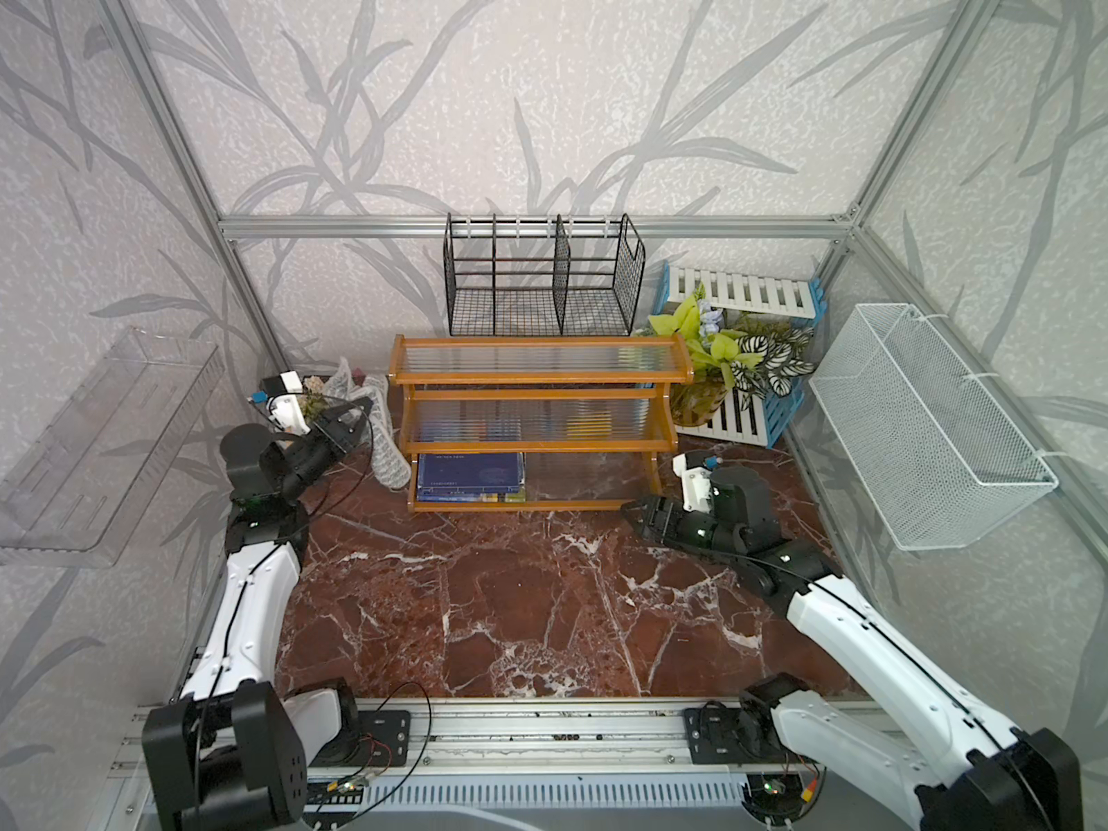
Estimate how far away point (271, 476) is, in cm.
59.3
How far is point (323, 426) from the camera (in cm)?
66.0
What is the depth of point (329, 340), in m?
1.20
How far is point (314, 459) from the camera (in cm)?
66.7
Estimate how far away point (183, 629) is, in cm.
88.9
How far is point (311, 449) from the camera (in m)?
0.67
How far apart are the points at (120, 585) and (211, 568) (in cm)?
22.0
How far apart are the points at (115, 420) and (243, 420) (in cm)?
36.1
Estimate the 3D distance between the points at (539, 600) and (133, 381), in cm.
73.9
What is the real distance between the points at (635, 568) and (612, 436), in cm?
29.9
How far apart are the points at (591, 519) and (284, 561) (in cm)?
59.5
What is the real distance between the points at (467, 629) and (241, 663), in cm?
47.5
